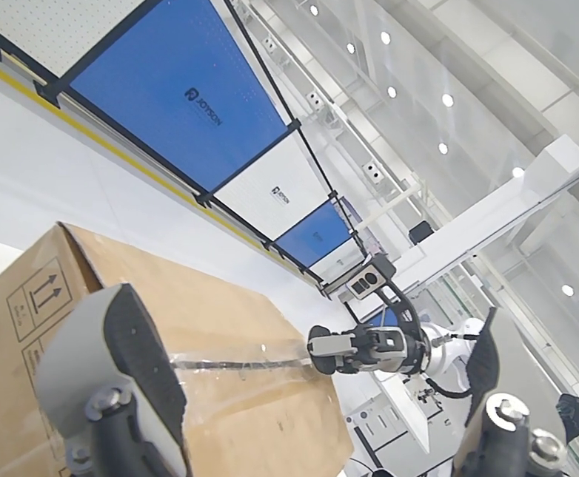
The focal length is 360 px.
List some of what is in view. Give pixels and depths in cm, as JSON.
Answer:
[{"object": "box", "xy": [248, 415], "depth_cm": 24.3}]

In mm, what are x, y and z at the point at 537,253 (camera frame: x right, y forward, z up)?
(4484, 6093, -239)

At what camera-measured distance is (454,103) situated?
607.5cm

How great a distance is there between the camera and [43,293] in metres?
0.22

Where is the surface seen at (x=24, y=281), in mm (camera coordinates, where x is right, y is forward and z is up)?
(-169, 228, -27)

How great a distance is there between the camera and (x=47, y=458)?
0.603 ft

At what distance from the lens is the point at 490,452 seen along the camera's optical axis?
0.06m

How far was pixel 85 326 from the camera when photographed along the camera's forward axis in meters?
0.08

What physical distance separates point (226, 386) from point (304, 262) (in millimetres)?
4715

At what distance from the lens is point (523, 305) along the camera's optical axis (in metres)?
6.20

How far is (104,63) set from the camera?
6.982ft

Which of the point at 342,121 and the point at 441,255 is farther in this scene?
the point at 342,121

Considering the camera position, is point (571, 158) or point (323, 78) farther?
point (323, 78)

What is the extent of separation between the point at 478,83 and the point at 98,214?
6.01 metres

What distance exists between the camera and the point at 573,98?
457.8cm

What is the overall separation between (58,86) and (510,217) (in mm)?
5494

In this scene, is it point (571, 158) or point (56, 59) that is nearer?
point (56, 59)

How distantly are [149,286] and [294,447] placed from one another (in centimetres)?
17.4
